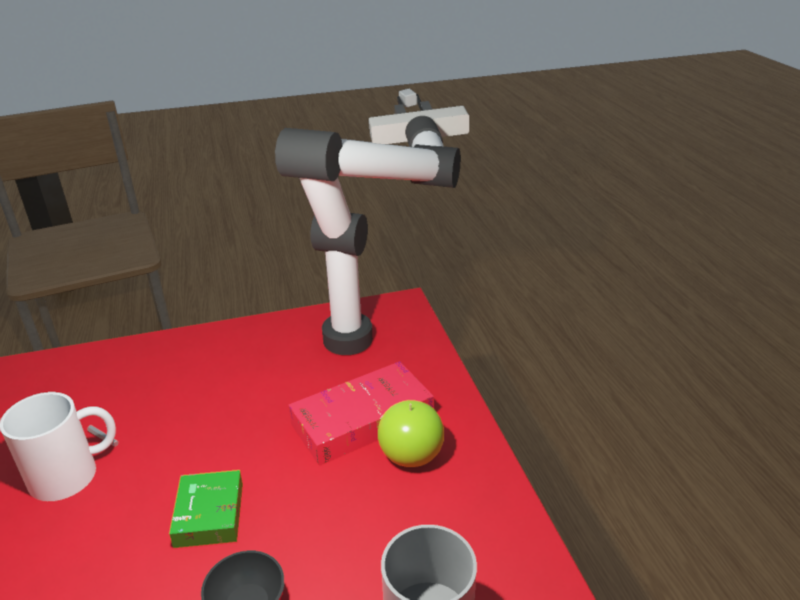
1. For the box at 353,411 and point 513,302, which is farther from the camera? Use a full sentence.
From the camera's viewpoint, the farther of the box at 353,411 and point 513,302 is point 513,302.
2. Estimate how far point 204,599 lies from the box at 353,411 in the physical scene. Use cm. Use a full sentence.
From the box at 353,411 to point 204,599 it is 30.2 centimetres.
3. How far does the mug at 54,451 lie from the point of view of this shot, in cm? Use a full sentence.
The distance from the camera to the mug at 54,451 comes out to 83.3 centimetres.
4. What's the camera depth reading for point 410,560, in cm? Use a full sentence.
The distance between the lens and point 410,560 is 73.2 centimetres.
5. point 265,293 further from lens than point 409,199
No.
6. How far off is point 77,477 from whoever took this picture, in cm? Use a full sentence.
The distance from the camera to point 77,477 comes out to 87.1 centimetres.
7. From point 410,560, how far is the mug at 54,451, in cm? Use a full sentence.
The actual distance between point 410,560 and the mug at 54,451 is close to 43.7 centimetres.
